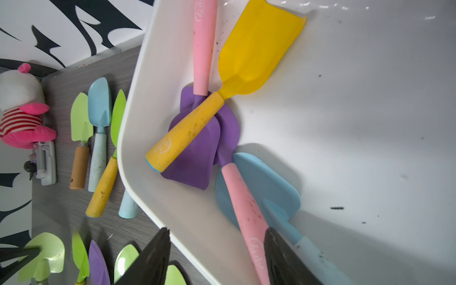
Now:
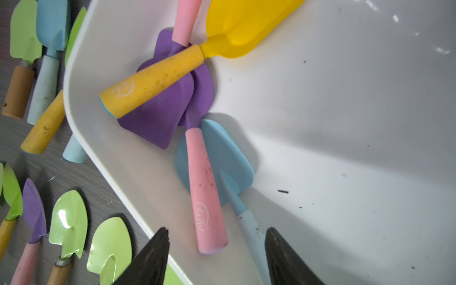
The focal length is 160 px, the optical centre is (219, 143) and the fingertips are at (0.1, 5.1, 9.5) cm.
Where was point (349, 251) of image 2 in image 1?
out of view
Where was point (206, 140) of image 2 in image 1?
[243, 172]
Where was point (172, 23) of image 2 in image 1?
[191, 80]
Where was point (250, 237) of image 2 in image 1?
[315, 267]
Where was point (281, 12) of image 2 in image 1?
[285, 42]
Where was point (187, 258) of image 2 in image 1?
out of view
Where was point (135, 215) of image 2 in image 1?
[193, 261]
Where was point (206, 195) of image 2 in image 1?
[256, 228]
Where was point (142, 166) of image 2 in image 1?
[189, 211]
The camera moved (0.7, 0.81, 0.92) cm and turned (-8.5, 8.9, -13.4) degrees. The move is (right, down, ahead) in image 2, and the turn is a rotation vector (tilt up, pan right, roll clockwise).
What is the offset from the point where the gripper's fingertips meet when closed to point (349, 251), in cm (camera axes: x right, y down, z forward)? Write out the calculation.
Match in image 1: out of view, so can't triangulate
Depth by eye ≈ 13.7 cm
Right of the camera ≈ 11.2 cm
Down from the camera ≈ 8.6 cm
Offset = (right, down, depth) - fingertips = (11.2, 8.6, 13.7) - (0.1, 5.1, 9.5) = (11.1, 3.5, 4.2) cm
If I closed now, would that point be between the fingertips? no
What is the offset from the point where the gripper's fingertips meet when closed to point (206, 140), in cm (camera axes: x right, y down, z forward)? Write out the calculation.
Match in image 1: (243, 172)
Lens distortion: small, but non-square pixels can throw off triangulation
Depth by eye ≈ 16.9 cm
Right of the camera = (x - centre x) * depth / focal length = (206 - 219) * 16.9 / 160 = -1.4 cm
Down from the camera = (y - centre y) * depth / focal length = (140 - 143) * 16.9 / 160 = -0.3 cm
Offset = (right, down, depth) - fingertips = (-1.4, -0.3, 16.9) - (0.1, 5.1, 9.5) = (-1.5, -5.4, 7.4) cm
If I closed now, would that point be between the fingertips? no
